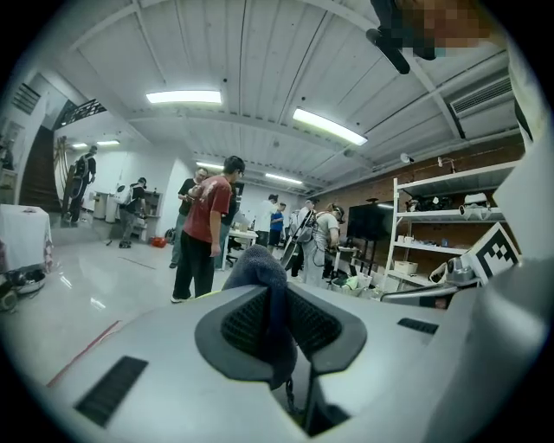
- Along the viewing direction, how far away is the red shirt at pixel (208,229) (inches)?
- 40.7 inches
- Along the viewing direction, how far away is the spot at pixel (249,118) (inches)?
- 85.6 inches
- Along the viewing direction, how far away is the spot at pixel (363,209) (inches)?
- 103.0 inches
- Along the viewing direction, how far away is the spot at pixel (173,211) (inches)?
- 131.2 inches
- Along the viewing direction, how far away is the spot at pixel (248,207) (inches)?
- 216.8 inches
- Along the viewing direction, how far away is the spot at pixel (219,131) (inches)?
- 107.6 inches
